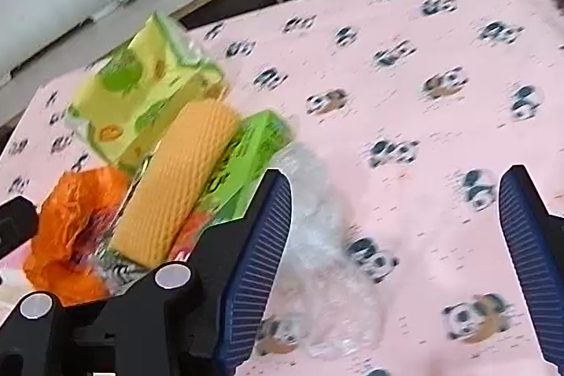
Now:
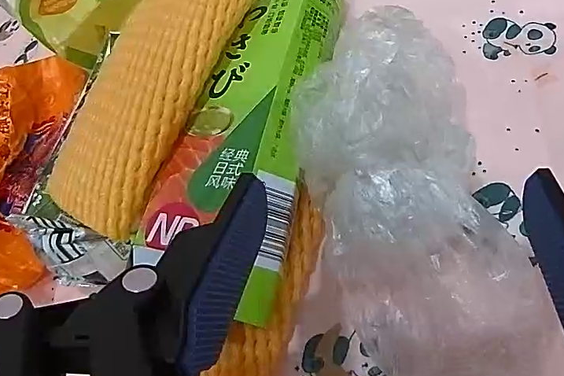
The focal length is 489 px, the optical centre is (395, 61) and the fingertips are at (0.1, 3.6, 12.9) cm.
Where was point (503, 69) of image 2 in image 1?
[379, 173]
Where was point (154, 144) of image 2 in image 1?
[176, 217]
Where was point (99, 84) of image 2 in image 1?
[141, 185]
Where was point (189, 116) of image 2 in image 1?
[195, 202]
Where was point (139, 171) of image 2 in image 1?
[168, 231]
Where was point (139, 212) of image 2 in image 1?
[168, 253]
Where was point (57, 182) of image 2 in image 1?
[118, 240]
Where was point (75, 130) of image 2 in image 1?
[127, 212]
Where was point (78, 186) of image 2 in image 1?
[132, 241]
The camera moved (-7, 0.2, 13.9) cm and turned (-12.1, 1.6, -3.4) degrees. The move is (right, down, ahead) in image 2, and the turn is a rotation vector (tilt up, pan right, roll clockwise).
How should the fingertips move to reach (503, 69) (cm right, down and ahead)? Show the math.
In image 1: (379, 173)
Lens distortion: small
With the camera's turn undone = (379, 173) rotated by (12.1, -1.6, 3.4) degrees = (362, 66)
Shift in x = 362 - 503 = -141 px
Pixels from centre = 362 - 395 = -33 px
Depth = (focal length · move right - pixels from centre · move ahead) / shift = (489 · (-7) - (-33) · 13.9) / (-141) = (-3423 - (-458.7)) / (-141) = -2964.3 / (-141) = 21.0 cm
Right of the camera = (x - centre x) · depth / focal length = (503 - 395) · 21.0 / 489 = 4.6 cm
Down from the camera = (y - centre y) · depth / focal length = (69 - 61) · 21.0 / 489 = 0.3 cm
From the fingertips = (right, down, depth) - fingertips = (4.6, 0.3, 21.0) - (0.1, 3.6, 12.9) = (4.5, -3.3, 8.1) cm
Between the fingers? no
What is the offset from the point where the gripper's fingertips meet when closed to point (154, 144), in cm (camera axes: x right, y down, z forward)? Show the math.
In image 1: (176, 217)
Lens distortion: too large to triangulate
Depth ≈ 16.1 cm
Right of the camera ≈ -8.8 cm
Down from the camera ≈ 3.0 cm
From the fingertips = (right, down, depth) - fingertips = (-8.8, 3.0, 16.1) - (0.1, 3.6, 12.9) = (-8.9, -0.6, 3.2) cm
Between the fingers? no
